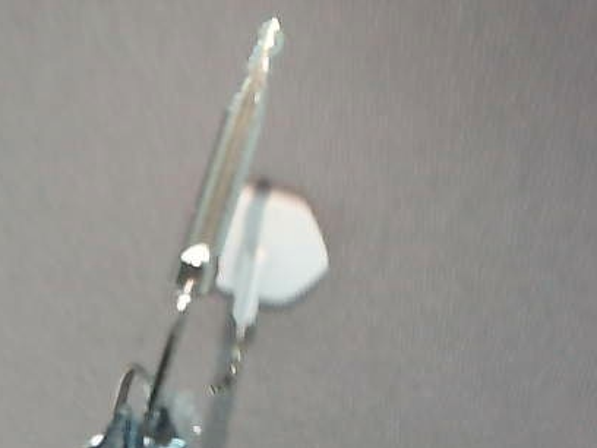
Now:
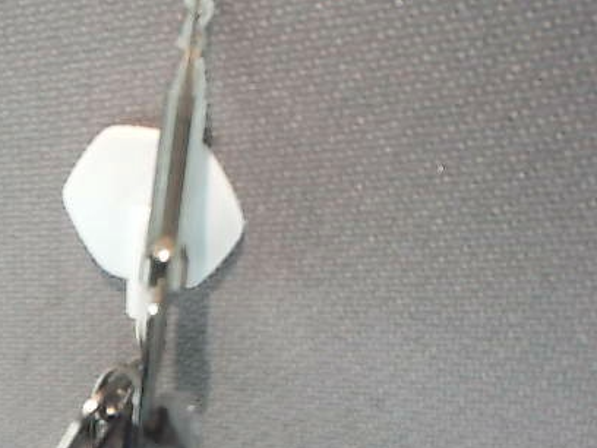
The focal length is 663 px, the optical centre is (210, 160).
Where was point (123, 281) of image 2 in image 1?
[228, 295]
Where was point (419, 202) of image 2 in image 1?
[462, 259]
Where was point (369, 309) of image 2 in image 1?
[416, 327]
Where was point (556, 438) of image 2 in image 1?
[544, 422]
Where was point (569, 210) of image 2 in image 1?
[570, 272]
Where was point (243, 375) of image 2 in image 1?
[314, 366]
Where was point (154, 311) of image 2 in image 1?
[254, 320]
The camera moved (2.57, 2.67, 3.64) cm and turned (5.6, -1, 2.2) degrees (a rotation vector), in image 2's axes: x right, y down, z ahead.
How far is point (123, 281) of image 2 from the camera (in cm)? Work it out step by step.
Match in image 1: (228, 295)
Lens distortion: small
Without the rotation = (228, 295) rotated by (-5.6, 1, -2.2) degrees = (247, 363)
Shift in x = 247 - 123 = 124 px
Pixels from centre = 247 - 210 = 37 px
Depth = (focal length · move right - pixels from centre · move ahead) / shift = (663 · 2.57 - 37 · 3.64) / 124 = (1703.91 - 134.68) / 124 = 1569.23 / 124 = 12.7 cm
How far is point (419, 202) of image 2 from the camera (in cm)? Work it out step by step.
Match in image 1: (462, 259)
Lens distortion: small
Without the rotation = (462, 259) rotated by (-5.6, 1, -2.2) degrees = (485, 317)
Shift in y = 317 - 202 = 115 px
Pixels from centre = 317 - 160 = 157 px
Depth = (focal length · move down - pixels from centre · move ahead) / shift = (663 · 2.67 - 157 · 3.64) / 115 = (1770.21 - 571.48) / 115 = 1198.73 / 115 = 10.4 cm
